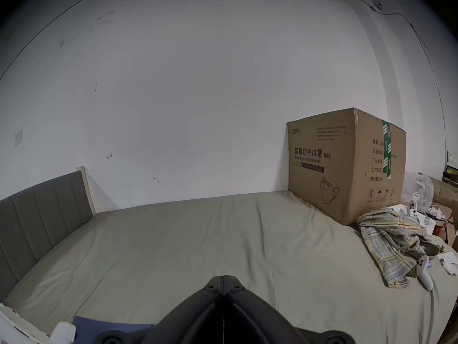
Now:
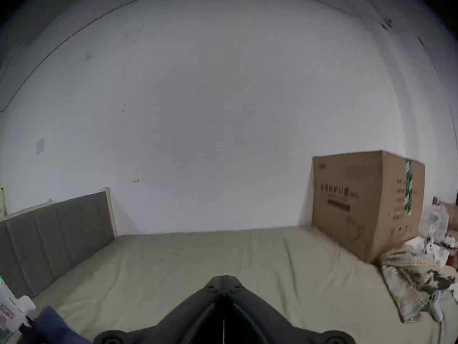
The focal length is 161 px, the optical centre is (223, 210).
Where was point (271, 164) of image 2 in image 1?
[243, 130]
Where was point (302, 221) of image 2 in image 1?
[278, 187]
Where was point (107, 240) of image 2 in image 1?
[85, 219]
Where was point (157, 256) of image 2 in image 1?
[129, 227]
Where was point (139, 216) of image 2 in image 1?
[114, 191]
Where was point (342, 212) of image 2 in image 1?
[316, 174]
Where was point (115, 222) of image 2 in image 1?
[92, 200]
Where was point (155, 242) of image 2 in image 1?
[129, 215]
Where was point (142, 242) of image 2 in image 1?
[117, 216]
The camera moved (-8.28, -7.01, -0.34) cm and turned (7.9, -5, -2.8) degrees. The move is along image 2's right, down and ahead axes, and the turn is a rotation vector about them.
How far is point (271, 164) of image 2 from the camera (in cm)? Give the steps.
Same point in image 1: (243, 130)
Lens distortion: too large to triangulate
Estimated depth ≈ 101.1 cm
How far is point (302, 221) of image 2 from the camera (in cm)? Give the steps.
Same point in image 1: (278, 187)
Lens distortion: too large to triangulate
Estimated depth ≈ 110.7 cm
